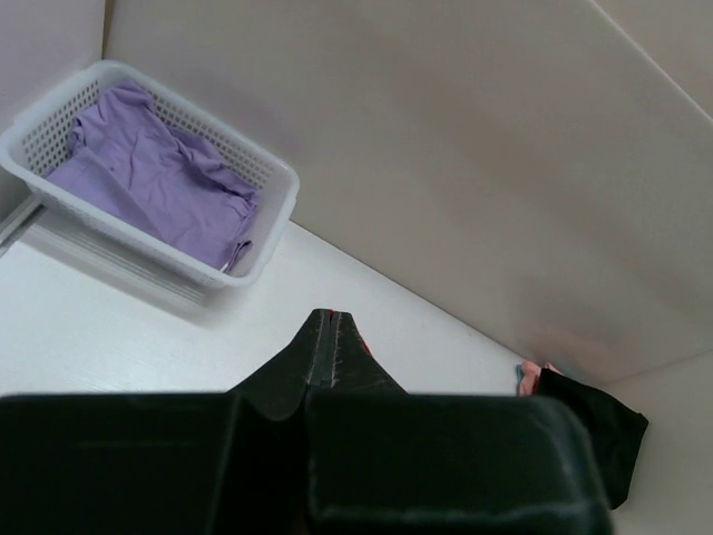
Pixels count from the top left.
Input: Distance from pixel 598,171 to pixel 46,225 in meters? A rough figure will do.
Output: 0.79 m
Input: From this vantage point, how far off is pixel 598,171 in meters? A rough figure will do.
Output: 0.64 m
Input: What's the distance from my viewpoint to pixel 66,232 in meters? A rough figure will do.
Output: 0.60 m
